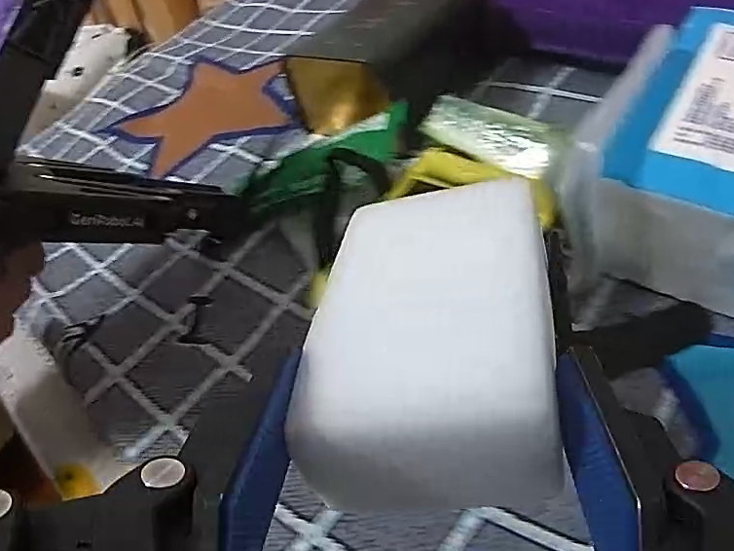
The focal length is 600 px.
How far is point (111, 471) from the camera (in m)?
0.21
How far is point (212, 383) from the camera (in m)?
0.24
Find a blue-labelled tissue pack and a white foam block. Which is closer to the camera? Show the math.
Blue-labelled tissue pack: pixel (721, 177), depth ≈ 19.6 cm
White foam block: pixel (434, 352), depth ≈ 10.8 cm
Depths: 10.8 < 19.6
Answer: white foam block
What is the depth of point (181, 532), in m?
0.07
